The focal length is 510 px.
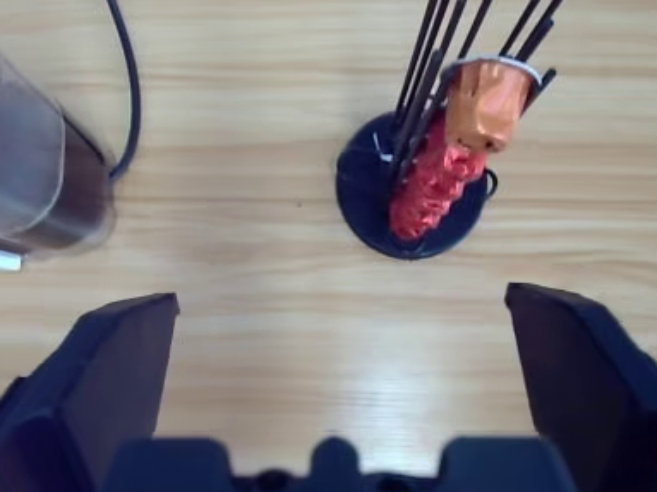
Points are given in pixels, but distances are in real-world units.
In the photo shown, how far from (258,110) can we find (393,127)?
0.333 feet

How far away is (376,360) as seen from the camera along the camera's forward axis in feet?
1.196

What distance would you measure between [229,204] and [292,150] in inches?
2.45

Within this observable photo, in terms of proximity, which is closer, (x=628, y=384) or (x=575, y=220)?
(x=628, y=384)

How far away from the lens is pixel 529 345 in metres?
0.113

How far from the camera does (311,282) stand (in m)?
0.374

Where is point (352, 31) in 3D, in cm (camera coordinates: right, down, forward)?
(1.8, -15.9, 40.9)

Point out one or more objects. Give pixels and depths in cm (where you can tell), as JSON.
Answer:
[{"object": "black cable", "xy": [117, 21]}, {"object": "capsule stand", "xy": [429, 167], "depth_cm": 24.6}]

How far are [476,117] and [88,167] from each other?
25.2 centimetres

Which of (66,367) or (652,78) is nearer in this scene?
(66,367)

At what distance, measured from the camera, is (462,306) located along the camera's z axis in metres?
0.373

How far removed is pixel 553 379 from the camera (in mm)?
100

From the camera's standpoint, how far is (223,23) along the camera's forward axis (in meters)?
0.408

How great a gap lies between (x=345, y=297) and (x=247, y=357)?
84mm

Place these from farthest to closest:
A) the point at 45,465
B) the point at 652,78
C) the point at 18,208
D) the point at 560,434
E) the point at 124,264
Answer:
the point at 652,78
the point at 124,264
the point at 18,208
the point at 560,434
the point at 45,465

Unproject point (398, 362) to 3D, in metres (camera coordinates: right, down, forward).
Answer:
(0.052, 0.085, 0.365)

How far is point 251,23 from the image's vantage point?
1.341 feet

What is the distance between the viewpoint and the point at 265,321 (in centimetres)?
36.8
